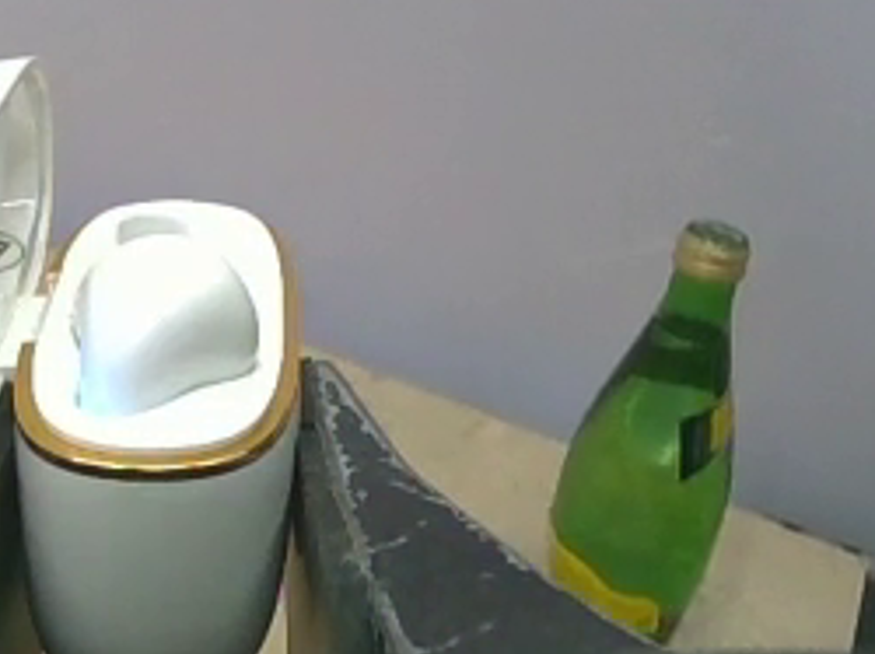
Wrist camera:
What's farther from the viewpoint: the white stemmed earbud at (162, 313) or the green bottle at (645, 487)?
green bottle
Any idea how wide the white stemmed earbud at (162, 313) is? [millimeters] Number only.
14
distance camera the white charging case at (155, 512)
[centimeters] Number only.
10.0
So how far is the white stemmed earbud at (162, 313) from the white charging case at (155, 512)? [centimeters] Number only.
1.6
